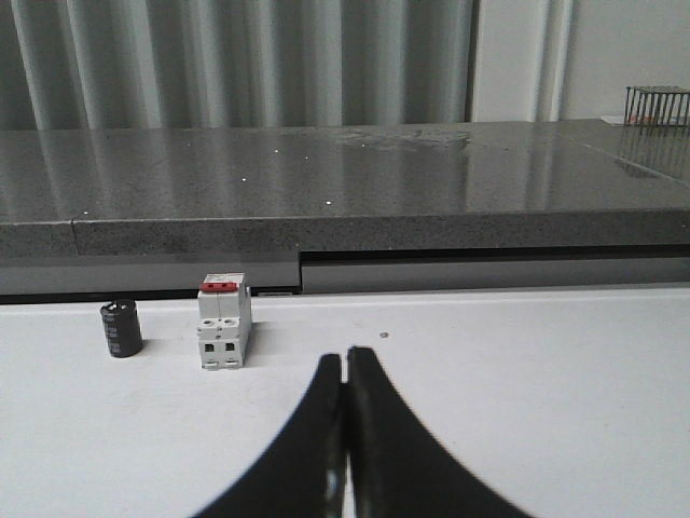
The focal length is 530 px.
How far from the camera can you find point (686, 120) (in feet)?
3.471

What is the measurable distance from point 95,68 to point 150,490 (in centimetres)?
90.1

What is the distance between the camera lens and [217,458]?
37.5 cm

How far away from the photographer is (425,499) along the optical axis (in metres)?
0.063

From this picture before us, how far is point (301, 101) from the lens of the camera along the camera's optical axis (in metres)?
1.069

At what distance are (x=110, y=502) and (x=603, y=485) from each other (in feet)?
1.039

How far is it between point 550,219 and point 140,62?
2.685 ft

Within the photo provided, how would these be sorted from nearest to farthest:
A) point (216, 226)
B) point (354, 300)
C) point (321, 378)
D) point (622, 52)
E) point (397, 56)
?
point (321, 378) < point (216, 226) < point (354, 300) < point (397, 56) < point (622, 52)

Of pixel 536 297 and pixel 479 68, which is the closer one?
pixel 536 297

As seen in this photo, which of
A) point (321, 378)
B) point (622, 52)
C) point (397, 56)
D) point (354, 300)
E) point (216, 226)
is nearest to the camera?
point (321, 378)

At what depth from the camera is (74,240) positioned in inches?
21.70

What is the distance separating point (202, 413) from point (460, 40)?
2.884 feet

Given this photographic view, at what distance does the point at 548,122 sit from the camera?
107.8cm

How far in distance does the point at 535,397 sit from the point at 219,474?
250mm

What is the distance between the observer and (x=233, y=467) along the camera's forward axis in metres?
0.366

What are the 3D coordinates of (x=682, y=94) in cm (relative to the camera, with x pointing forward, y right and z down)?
(101.7, 64.9, -28.9)

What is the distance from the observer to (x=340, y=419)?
0.279ft

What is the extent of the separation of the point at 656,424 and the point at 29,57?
44.15 inches

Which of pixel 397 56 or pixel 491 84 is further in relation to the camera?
pixel 491 84

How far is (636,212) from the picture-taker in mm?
563

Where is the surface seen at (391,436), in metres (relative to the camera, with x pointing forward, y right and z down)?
(0.079, 0.007, 0.028)

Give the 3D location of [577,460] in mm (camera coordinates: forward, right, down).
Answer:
(367, 162, 146)

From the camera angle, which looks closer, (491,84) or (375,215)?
(375,215)
